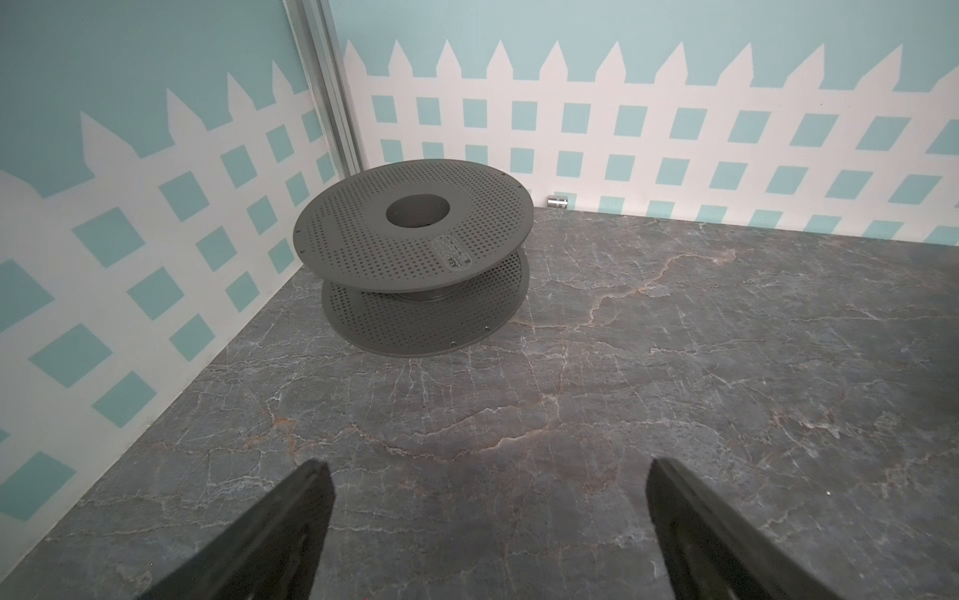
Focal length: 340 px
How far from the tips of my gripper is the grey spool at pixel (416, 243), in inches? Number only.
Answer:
7.0
